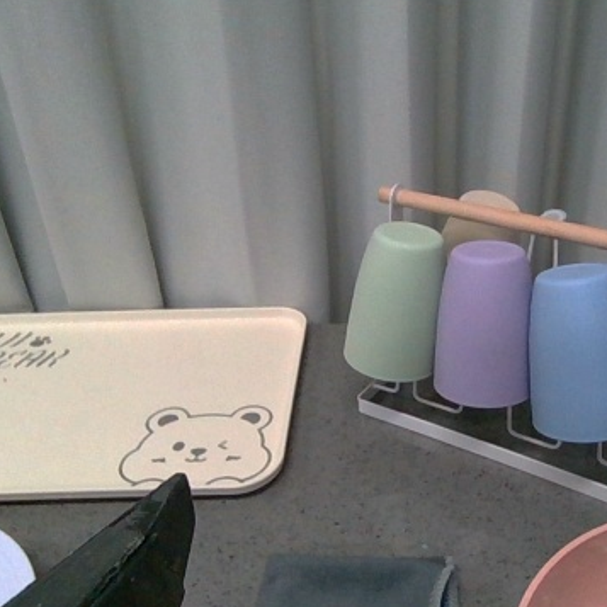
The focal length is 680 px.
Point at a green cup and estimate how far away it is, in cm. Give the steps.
Position in the image: (398, 281)
Opposite edges: (386, 379), (402, 222)
Size in pixels = √((402 - 386)² + (379 - 222)²) = 158 px
Real size ≈ 12.0 cm
Depth = focal length × real size / size in pixels = 680 × 12.0 / 158 = 51.6 cm
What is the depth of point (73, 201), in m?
0.644
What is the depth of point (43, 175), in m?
0.624
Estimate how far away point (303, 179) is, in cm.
64.9
